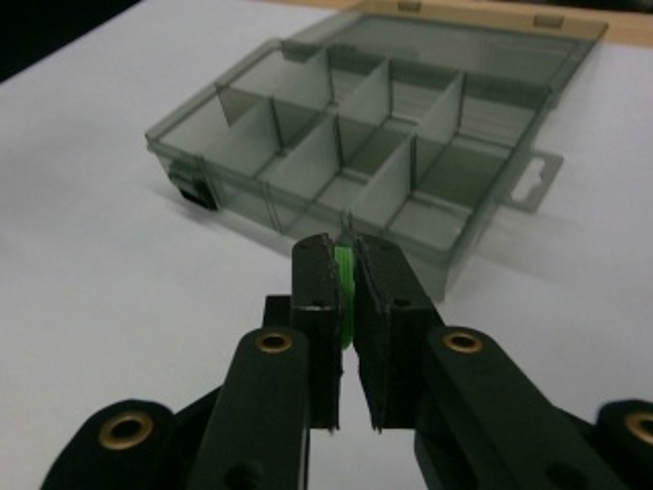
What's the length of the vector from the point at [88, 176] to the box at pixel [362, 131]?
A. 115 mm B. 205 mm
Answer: B.
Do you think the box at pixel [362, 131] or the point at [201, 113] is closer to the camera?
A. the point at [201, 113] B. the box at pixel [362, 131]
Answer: B.
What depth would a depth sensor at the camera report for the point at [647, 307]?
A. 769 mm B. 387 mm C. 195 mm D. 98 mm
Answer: C.
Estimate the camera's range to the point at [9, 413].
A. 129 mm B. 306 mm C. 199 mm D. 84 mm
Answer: C.
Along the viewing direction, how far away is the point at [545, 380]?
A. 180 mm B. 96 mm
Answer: A.
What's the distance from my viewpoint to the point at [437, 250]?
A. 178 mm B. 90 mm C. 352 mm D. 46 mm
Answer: A.
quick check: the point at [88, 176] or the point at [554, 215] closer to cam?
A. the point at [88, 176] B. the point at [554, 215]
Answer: B.
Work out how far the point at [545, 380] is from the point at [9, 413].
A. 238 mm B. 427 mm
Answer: A.
